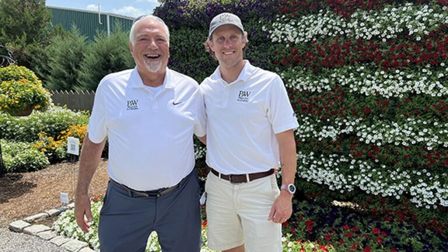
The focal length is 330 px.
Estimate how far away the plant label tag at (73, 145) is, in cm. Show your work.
Opposite edges: (73, 137), (73, 154)
Real size ≈ 26.4 cm
Apparent size = 154 - 137 = 17 px
Distance = focal length * real size / apparent size = 330 * 26.4 / 17 = 512.5 cm
